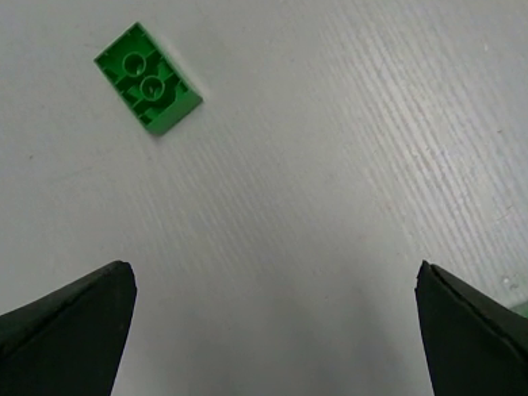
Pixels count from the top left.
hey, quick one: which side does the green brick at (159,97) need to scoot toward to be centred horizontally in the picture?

right

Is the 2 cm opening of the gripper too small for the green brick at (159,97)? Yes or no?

Yes

